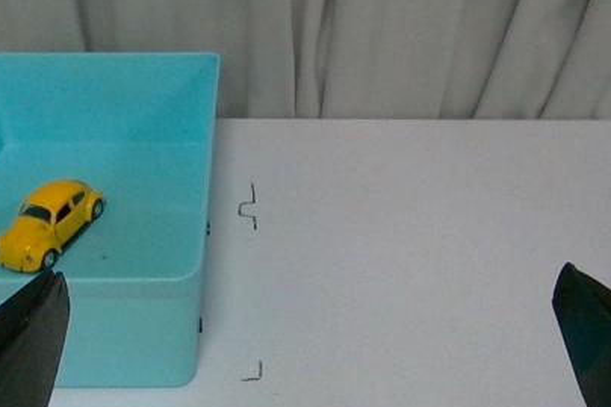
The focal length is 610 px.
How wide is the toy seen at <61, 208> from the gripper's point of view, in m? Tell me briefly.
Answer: A grasp on the toy seen at <61, 208> requires a jaw opening of about 0.045 metres.
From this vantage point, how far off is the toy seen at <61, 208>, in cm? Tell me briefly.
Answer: The depth of the toy seen at <61, 208> is 46.5 centimetres.
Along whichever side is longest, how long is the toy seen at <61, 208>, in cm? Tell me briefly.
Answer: The estimate for the length of the toy seen at <61, 208> is 8.6 centimetres.
